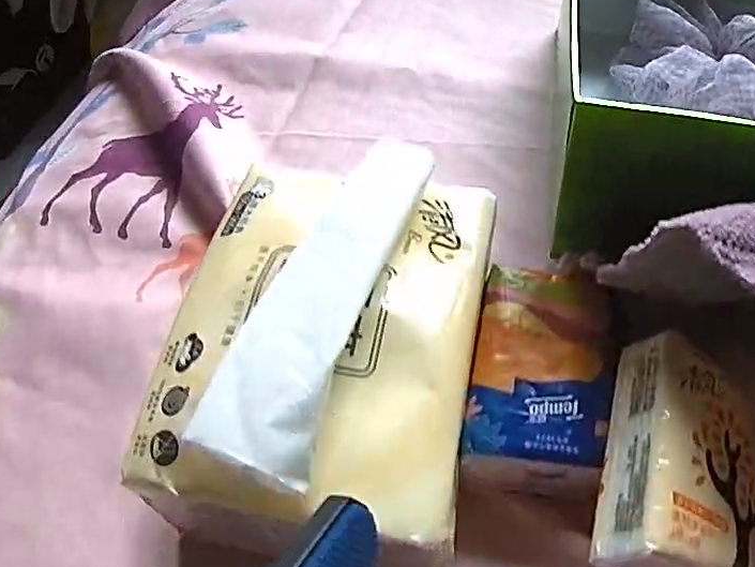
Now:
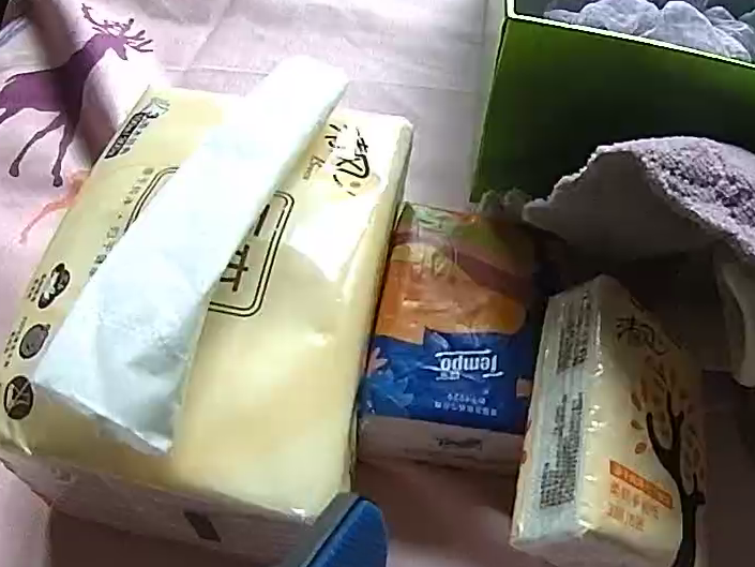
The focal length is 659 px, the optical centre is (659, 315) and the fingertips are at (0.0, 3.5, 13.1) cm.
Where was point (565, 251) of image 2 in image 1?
[636, 301]
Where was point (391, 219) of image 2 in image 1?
[482, 283]
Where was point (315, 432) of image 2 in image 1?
[427, 472]
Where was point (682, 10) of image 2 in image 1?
[738, 63]
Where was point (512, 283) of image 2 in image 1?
[589, 335]
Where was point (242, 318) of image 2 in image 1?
[360, 379]
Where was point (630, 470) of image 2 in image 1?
[690, 499]
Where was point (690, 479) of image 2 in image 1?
[745, 505]
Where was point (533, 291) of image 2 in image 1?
[608, 341]
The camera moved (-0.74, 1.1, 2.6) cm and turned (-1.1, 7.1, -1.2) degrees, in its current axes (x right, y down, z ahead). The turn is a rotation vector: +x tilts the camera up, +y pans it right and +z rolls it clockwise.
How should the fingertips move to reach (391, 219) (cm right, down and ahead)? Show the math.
Same point in image 1: (482, 283)
Lens distortion: too large to triangulate
Depth ≈ 16.0 cm
Right of the camera ≈ -7.0 cm
Down from the camera ≈ -2.5 cm
Offset = (right, down, depth) − fingertips = (-7.0, -2.5, 16.0) − (0.0, 3.5, 13.1) = (-7.0, -6.0, 2.9) cm
Between the fingers? no
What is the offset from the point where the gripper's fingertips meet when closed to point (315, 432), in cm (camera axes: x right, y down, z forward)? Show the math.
Same point in image 1: (427, 472)
Lens distortion: significant, but it mostly cancels in the depth
With the camera's turn undone = (427, 472) rotated by (1.1, -7.1, 1.2) degrees = (328, 461)
Disparity in y = 461 − 432 = 29 px
Pixels from centre = 461 − 315 = 146 px
Depth = (focal length × move down − pixels from centre × move ahead) / disparity = (659 × 1.1 − 146 × 2.6) / 29 = (724.9 − 379.6) / 29 = 345.3 / 29 = 11.9 cm
Right of the camera ≈ -7.0 cm
Down from the camera ≈ 2.4 cm
Offset = (right, down, depth) − fingertips = (-7.0, 2.4, 11.9) − (0.0, 3.5, 13.1) = (-7.0, -1.1, -1.2) cm
Between the fingers? no
